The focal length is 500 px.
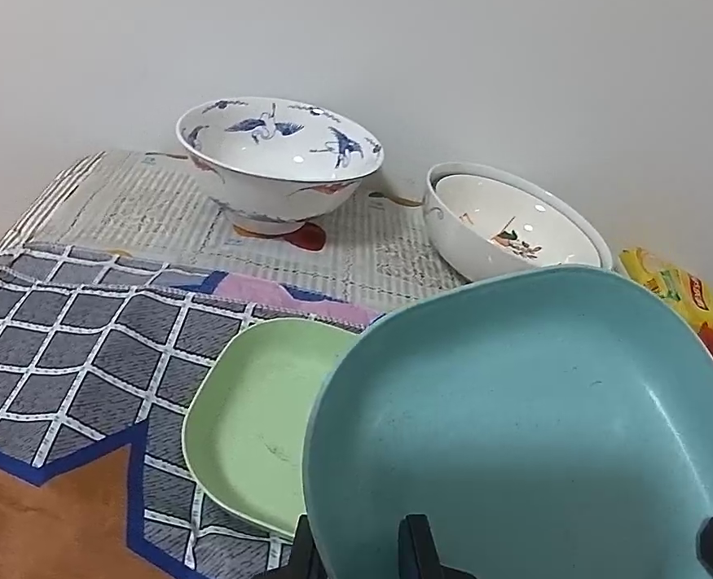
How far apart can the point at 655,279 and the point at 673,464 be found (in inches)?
17.04

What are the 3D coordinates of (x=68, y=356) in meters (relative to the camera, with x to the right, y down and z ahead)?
(-0.174, 0.032, 0.266)

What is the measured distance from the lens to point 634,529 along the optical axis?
0.13m

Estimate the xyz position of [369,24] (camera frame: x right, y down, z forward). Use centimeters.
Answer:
(1.2, -26.9, 45.3)

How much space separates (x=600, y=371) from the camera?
0.15 metres

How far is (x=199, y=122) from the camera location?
428 mm

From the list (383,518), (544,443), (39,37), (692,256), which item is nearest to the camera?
(383,518)

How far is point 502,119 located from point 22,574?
0.56 metres

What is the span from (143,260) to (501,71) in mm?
390

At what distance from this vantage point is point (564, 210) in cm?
51.7

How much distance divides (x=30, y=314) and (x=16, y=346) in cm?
3.0

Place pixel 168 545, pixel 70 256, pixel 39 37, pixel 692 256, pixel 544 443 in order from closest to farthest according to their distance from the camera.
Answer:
1. pixel 544 443
2. pixel 168 545
3. pixel 70 256
4. pixel 39 37
5. pixel 692 256

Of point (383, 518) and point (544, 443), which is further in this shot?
point (544, 443)

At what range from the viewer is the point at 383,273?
0.43 meters

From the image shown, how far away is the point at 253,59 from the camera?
0.47m

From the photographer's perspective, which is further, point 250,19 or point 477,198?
point 477,198

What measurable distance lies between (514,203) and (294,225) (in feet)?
0.81

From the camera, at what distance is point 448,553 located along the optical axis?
119 millimetres

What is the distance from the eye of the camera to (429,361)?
0.14 meters

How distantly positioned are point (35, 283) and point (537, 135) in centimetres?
50.3

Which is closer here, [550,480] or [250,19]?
[550,480]

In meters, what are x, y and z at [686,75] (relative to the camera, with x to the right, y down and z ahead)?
(0.369, -0.274, 0.452)

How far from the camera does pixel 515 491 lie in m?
0.13
